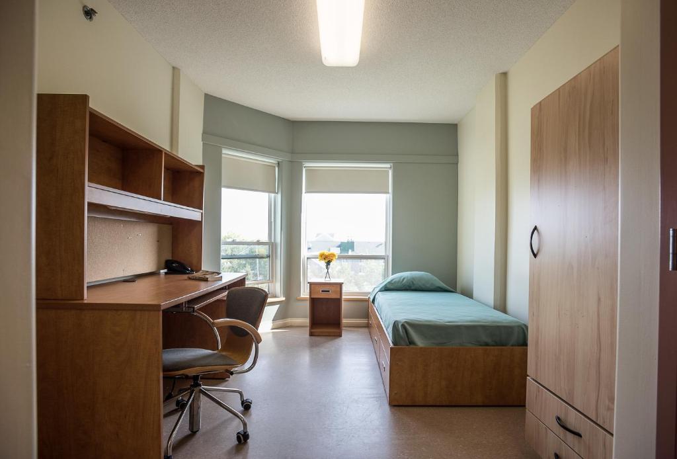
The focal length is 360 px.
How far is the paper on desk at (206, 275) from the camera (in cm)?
301.6
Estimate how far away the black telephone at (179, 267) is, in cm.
334.4
